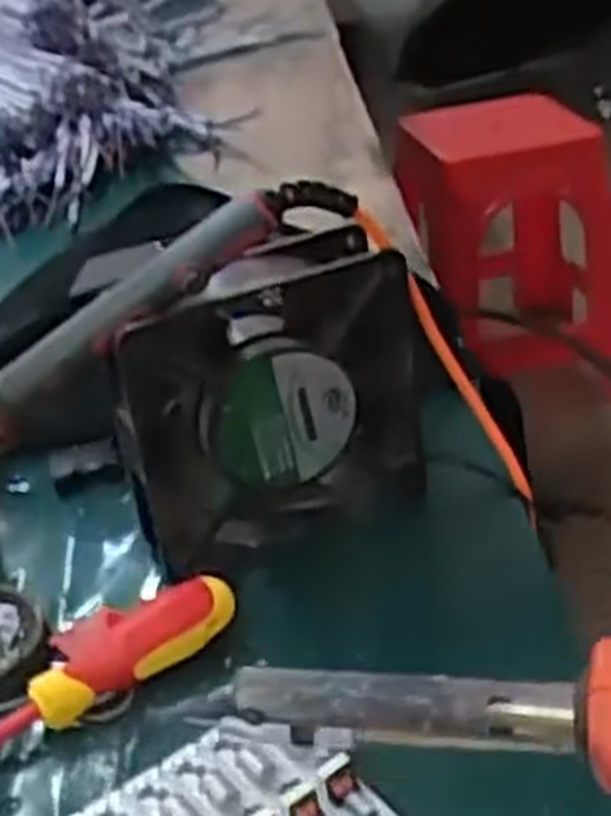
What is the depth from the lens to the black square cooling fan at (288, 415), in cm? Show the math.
Edge pixels: (117, 443), (424, 357)
True span parallel to the image plane ≈ 13.7 cm
Apparent span = √((424 - 117)² + (443 - 357)²) = 319 px
Focal length ≈ 1160 px
Distance from the camera = focal length × true span / apparent span = 1160 × 13.7 / 319 = 49.8 cm
